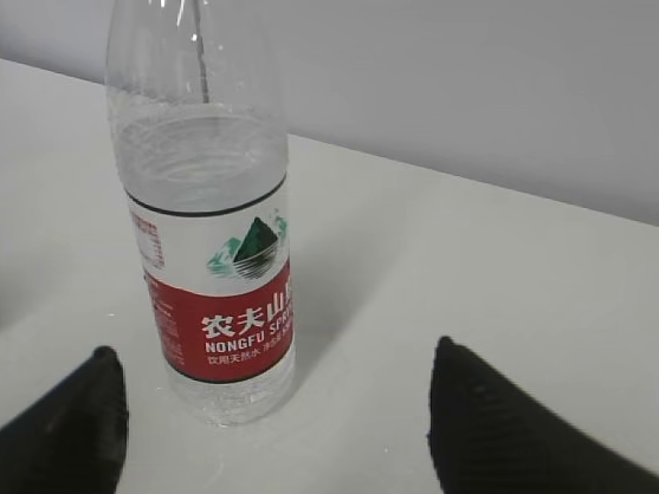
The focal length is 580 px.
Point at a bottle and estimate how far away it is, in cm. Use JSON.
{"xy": [194, 101], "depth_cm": 18.8}
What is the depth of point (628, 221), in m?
0.396
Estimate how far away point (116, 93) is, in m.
0.194
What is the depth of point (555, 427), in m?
0.087
